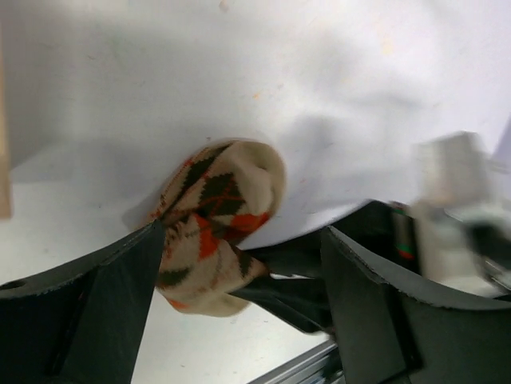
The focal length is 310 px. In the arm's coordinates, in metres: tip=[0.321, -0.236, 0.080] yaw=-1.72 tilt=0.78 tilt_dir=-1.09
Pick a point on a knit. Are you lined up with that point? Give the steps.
Knit: pixel (226, 191)
Where the gripper would land if lowered straight down: (187, 190)
Error right in the picture ≈ 0.024 m
Error up in the picture ≈ -0.004 m
Picture right, in the arm's axes = (cos(yaw), sin(yaw)) = (cos(-1.72), sin(-1.72)) = (-0.149, -0.989)
Picture up, in the arm's axes = (-sin(yaw), cos(yaw)) = (0.989, -0.149)
Move = error right × picture right + error up × picture up = 0.024 × (-0.149, -0.989) + (-0.004) × (0.989, -0.149) = (-0.008, -0.023) m
Goal = tip + move = (0.321, -0.236) + (-0.008, -0.023) = (0.313, -0.259) m
Distance to move = √((-0.008)² + (-0.023)²) = 0.024 m
Lined up (within 0.02 m)? 0.024 ≥ 0.02, so no
